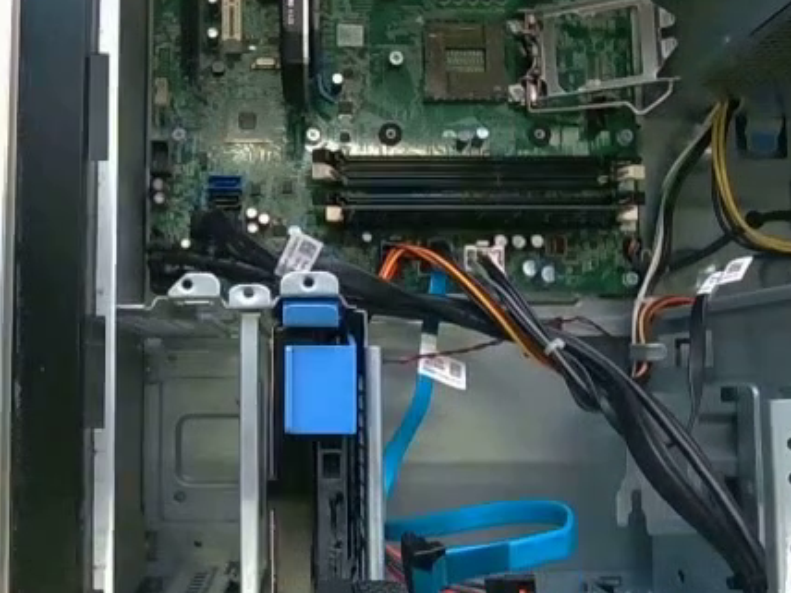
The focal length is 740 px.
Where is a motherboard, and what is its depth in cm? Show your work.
Location: (363, 37)
Edge pixels: (152, 89), (594, 89)
Size in pixels = 594 - 152 = 442 px
Actual size: about 21.6 cm
Distance from the camera = focal length * actual size / size in pixels = 740 * 21.6 / 442 = 36.2 cm
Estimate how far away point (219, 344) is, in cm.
37.2
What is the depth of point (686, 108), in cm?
36.6
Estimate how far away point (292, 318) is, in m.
0.215
